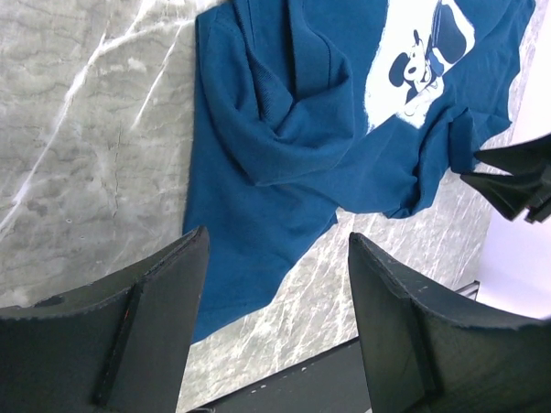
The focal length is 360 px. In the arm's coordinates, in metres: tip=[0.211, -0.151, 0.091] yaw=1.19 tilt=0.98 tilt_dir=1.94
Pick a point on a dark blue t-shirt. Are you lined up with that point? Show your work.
Dark blue t-shirt: at (275, 129)
Where the gripper would land if lowered vertically: (175, 199)
Gap right in the image: about 0.048 m
Gap up in the image: about 0.038 m
Image right, in the arm's axes = (cos(yaw), sin(yaw)) = (cos(1.19), sin(1.19)) = (0.372, 0.928)
Image up, in the arm's axes = (-sin(yaw), cos(yaw)) = (-0.928, 0.372)
Move = gap right * image right + gap up * image up = 0.048 * (0.372, 0.928) + 0.038 * (-0.928, 0.372) = (-0.017, 0.059) m
Target = tip + move = (0.211, -0.151) + (-0.017, 0.059) = (0.194, -0.092) m
Length of the move = sqrt((-0.017)^2 + 0.059^2) = 0.061 m
Lined up (within 0.02 m)? 0.061 >= 0.02, so no
